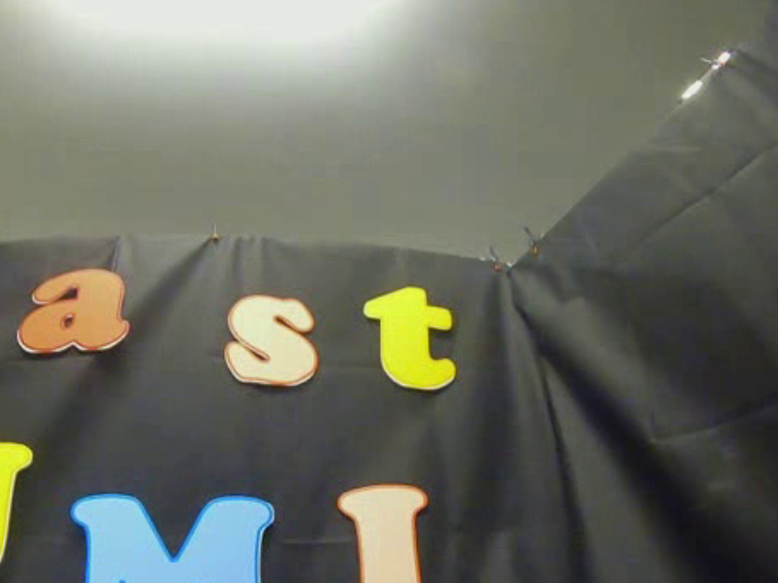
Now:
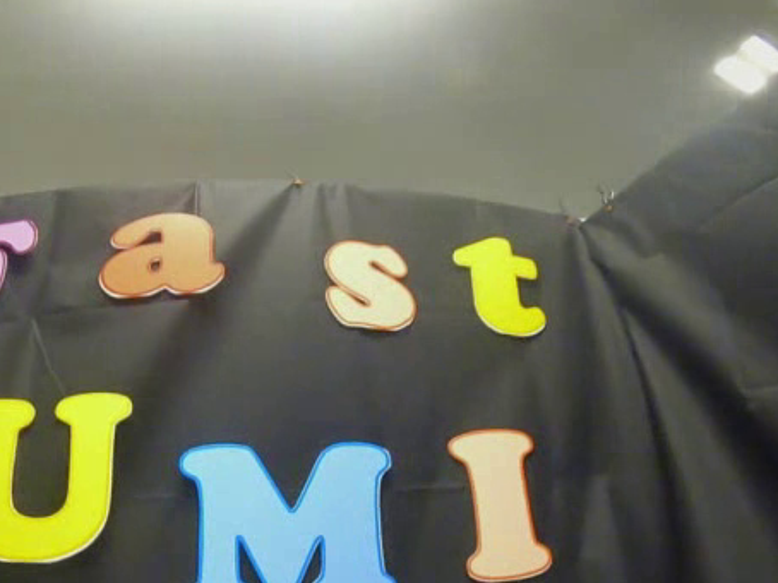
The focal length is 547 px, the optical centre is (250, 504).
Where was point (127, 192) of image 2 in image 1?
[59, 246]
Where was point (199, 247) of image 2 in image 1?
[110, 304]
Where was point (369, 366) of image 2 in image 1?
[262, 421]
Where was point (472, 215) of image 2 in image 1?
[392, 264]
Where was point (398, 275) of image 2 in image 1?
[302, 329]
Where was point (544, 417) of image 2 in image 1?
[443, 471]
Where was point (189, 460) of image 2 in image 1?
[81, 508]
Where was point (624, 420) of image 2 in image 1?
[531, 473]
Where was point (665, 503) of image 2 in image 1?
[570, 557]
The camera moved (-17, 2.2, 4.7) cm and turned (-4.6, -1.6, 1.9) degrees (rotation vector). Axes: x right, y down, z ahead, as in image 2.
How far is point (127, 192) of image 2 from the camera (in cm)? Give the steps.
In image 1: (59, 246)
Lens distortion: too large to triangulate
Depth by eye ≈ 98.1 cm
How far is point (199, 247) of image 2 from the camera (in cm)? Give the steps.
In image 1: (110, 304)
Lens distortion: too large to triangulate
Depth by eye ≈ 95.2 cm
